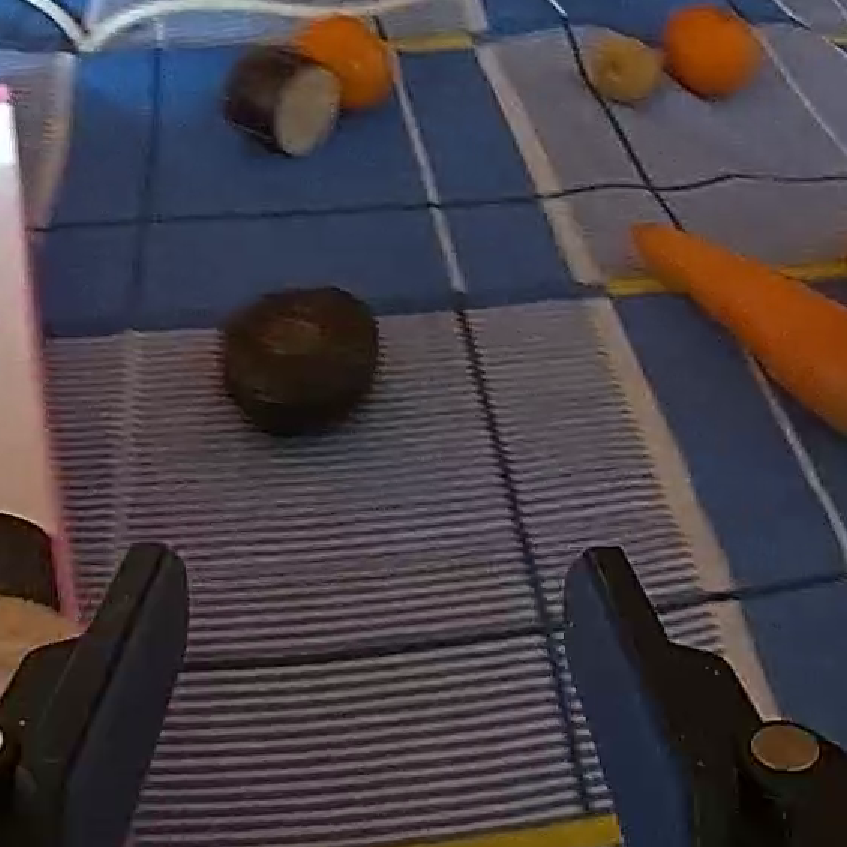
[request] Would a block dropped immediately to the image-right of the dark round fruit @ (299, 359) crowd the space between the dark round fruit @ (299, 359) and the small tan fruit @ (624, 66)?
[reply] yes
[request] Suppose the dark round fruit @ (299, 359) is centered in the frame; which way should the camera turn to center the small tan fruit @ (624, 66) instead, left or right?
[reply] right
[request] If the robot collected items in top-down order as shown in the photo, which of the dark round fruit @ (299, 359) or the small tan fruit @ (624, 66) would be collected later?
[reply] the dark round fruit
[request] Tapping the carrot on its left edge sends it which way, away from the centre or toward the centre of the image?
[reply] away from the centre
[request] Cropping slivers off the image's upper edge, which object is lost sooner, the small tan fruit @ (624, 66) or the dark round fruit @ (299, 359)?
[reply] the small tan fruit
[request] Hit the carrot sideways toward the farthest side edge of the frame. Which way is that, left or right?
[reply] left
